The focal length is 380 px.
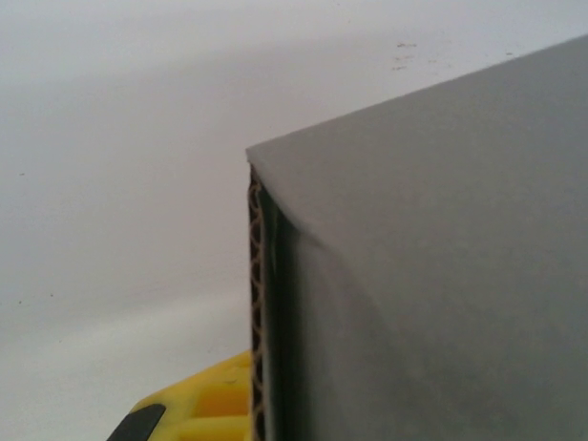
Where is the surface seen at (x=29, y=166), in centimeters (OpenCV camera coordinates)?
(-17.0, -3.5, 23.6)

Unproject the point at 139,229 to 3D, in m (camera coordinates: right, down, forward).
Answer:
(-0.099, 0.006, 0.237)

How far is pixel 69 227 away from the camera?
0.747 feet

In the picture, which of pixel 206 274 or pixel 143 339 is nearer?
pixel 143 339

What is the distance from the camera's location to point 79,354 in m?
0.203

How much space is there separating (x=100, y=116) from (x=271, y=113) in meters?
0.124

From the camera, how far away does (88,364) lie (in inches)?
7.98

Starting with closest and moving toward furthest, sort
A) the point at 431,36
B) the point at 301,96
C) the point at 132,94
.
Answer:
the point at 132,94, the point at 301,96, the point at 431,36

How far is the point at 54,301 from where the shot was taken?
211 mm

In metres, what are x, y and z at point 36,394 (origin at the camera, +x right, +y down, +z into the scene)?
(-0.136, 0.092, 0.192)

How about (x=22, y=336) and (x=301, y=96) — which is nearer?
(x=22, y=336)

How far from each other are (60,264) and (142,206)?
59 mm

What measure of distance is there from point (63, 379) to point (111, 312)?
41 millimetres

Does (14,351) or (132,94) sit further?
(132,94)

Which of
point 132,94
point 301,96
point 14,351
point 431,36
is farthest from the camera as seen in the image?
point 431,36

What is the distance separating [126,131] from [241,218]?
0.102 m

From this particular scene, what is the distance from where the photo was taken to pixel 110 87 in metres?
0.270

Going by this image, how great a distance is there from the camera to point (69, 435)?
189mm

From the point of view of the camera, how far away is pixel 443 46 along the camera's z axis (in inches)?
14.50

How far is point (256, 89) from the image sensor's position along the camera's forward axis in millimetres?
299

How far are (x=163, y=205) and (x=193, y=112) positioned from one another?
79 millimetres

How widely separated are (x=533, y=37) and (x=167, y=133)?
1.304 ft

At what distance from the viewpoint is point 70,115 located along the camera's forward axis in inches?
10.05
